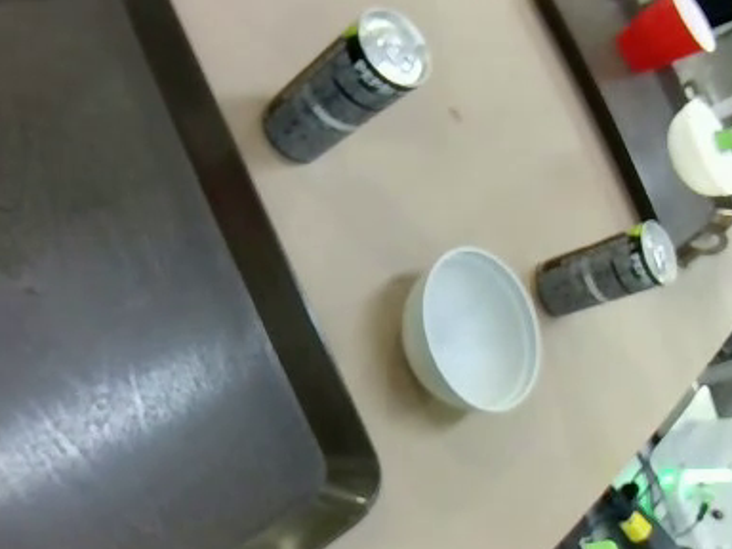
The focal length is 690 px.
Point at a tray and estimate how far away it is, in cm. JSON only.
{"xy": [92, 406], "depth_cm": 32.7}
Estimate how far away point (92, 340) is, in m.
0.34
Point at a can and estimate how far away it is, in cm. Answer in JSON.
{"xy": [376, 61], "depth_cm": 35.7}
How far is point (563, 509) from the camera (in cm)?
53.3
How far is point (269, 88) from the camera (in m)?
0.46
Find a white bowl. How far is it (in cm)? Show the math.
Location: (473, 340)
Edge pixels: (471, 248), (471, 408)
Size in the image = 408 - 248 = 160 px
Real size ≈ 11.2 cm
Depth = focal length * real size / size in the image = 690 * 11.2 / 160 = 48.3 cm
